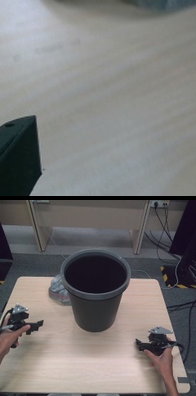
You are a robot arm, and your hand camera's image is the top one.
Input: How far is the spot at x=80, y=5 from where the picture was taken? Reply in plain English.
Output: The depth of the spot at x=80, y=5 is 25.1cm.
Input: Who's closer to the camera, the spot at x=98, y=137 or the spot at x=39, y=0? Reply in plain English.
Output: In the depth comparison of the spot at x=98, y=137 and the spot at x=39, y=0, the closer one is the spot at x=98, y=137.
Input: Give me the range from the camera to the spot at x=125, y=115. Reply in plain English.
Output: The distance between the lens and the spot at x=125, y=115 is 18.4cm.
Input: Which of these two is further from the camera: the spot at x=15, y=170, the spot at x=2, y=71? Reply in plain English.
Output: Depth comparison of the spot at x=15, y=170 and the spot at x=2, y=71: the farther is the spot at x=2, y=71.
